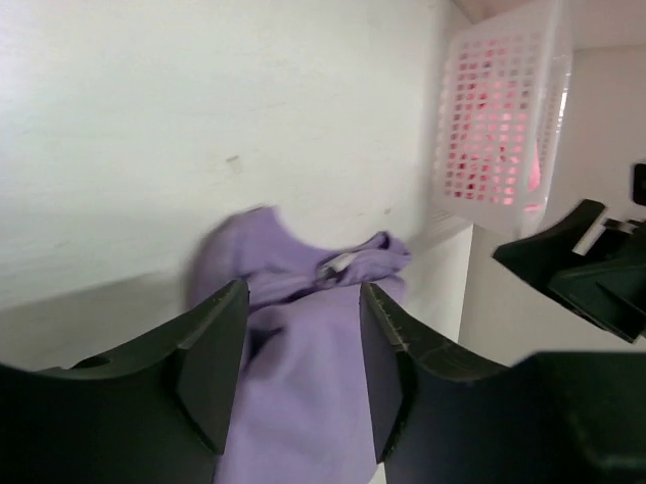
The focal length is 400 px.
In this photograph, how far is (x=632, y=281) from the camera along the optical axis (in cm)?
31.4

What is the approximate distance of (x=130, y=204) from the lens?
158mm

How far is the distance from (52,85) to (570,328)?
77.3cm

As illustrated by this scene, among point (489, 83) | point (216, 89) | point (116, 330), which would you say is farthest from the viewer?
point (489, 83)

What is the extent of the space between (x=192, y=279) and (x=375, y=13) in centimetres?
23.5

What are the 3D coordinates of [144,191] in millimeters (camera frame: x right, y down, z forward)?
(-73, -21, 163)

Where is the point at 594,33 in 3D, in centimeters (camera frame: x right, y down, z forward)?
(36.3, -27.9, 53.9)

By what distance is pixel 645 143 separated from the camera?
0.597 metres

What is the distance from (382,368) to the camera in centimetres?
9.3

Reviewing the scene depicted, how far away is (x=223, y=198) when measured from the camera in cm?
20.0

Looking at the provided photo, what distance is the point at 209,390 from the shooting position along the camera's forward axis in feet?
0.318

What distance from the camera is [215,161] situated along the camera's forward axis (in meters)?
0.192

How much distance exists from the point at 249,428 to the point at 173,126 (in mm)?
156

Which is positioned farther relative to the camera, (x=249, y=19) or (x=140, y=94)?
(x=249, y=19)

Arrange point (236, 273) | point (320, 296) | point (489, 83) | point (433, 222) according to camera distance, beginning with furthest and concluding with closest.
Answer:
point (433, 222), point (489, 83), point (320, 296), point (236, 273)

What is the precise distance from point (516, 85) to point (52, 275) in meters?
0.419

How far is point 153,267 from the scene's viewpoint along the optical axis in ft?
0.566

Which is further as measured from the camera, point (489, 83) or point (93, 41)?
point (489, 83)

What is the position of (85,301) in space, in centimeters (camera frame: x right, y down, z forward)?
(-9.0, 2.3, 14.9)

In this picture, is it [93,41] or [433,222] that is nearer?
[93,41]

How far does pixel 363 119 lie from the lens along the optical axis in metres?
0.308

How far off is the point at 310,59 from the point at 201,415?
21.1cm

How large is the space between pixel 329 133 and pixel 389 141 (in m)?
0.101
